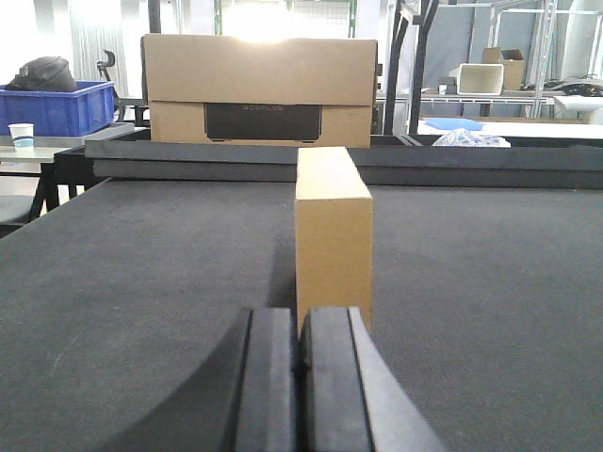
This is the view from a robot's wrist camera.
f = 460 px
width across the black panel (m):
0.07
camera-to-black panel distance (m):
1.00
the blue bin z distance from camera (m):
1.58
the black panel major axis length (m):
0.25
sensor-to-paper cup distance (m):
1.46
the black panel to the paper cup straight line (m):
0.91
